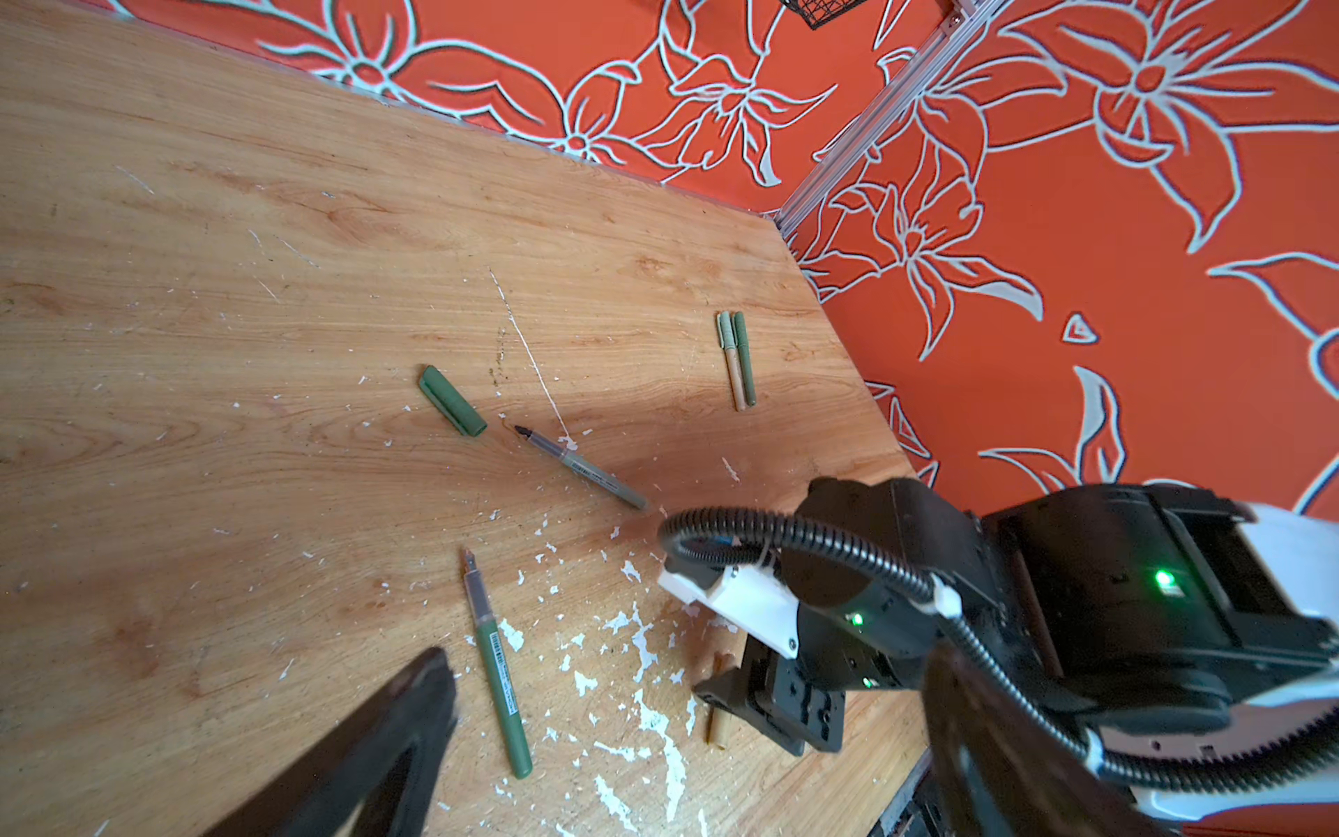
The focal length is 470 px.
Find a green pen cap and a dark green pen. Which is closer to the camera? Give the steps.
Green pen cap: pixel (434, 385), depth ≈ 33.6 cm
Dark green pen: pixel (485, 626), depth ≈ 28.1 cm
Compare the depths: 28.1 < 33.6
Closer: dark green pen
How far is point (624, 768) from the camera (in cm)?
29.3
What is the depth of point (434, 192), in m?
0.437
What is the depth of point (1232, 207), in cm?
51.8
